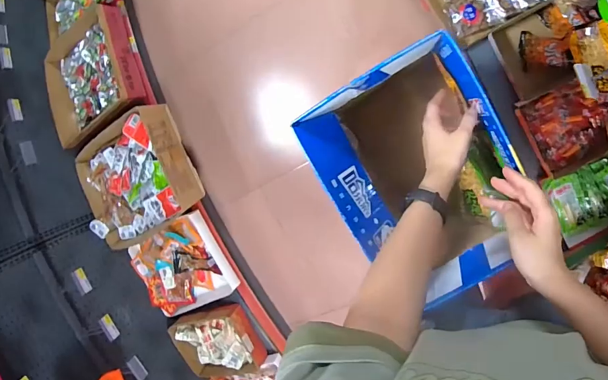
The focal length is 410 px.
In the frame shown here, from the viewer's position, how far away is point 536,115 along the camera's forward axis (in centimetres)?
85.5

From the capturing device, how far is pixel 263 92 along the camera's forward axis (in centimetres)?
139.1

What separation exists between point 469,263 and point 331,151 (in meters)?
0.248

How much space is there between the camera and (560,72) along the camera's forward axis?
80.6 cm

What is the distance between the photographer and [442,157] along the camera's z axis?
0.472 metres

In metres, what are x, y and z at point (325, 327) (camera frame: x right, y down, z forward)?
(0.013, 0.121, 0.354)

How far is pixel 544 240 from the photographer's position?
1.127ft

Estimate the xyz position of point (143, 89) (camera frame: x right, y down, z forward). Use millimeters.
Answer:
(-531, -290, 1227)

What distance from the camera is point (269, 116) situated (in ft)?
4.554

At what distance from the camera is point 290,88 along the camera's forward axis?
1.308 metres

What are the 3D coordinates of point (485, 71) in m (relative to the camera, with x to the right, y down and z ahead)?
(0.446, -0.298, 0.929)

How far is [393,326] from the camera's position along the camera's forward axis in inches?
14.71

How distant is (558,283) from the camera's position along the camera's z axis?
1.084 ft

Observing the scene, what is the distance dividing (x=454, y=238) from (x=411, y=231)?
1.074ft

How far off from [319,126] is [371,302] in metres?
0.258

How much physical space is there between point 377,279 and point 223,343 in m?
1.069
